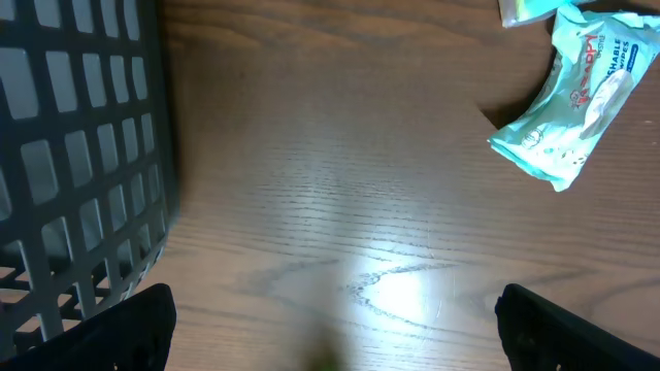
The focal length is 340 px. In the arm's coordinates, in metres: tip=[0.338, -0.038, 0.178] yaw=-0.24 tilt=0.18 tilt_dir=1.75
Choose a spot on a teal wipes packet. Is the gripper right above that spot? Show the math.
Teal wipes packet: at (605, 42)
Where the gripper would land: (348, 160)
Gap right in the picture ≈ 0.153 m
Gap up in the picture ≈ 0.087 m
Picture right, in the arm's axes = (cos(yaw), sin(yaw)) = (cos(-0.24), sin(-0.24)) = (0.971, -0.238)
Picture up, in the arm's axes = (-sin(yaw), cos(yaw)) = (0.238, 0.971)
Move = gap right × picture right + gap up × picture up = 0.153 × (0.971, -0.238) + 0.087 × (0.238, 0.971) = (0.169, 0.048) m
Goal = tip + move = (0.338, -0.038) + (0.169, 0.048) = (0.507, 0.010) m
Length of the move = √(0.169² + 0.048²) = 0.176 m
Lined up (within 0.02 m)? 0.176 ≥ 0.02, so no
